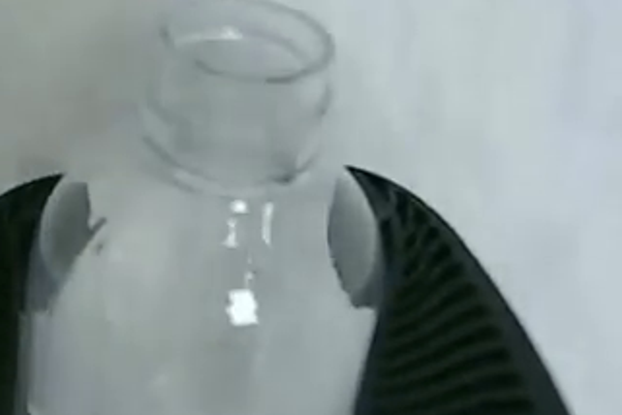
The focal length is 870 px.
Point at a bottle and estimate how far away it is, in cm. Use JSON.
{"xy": [206, 286], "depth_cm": 14.3}
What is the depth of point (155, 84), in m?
0.137
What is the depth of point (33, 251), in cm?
11.7
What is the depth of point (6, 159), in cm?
14.6
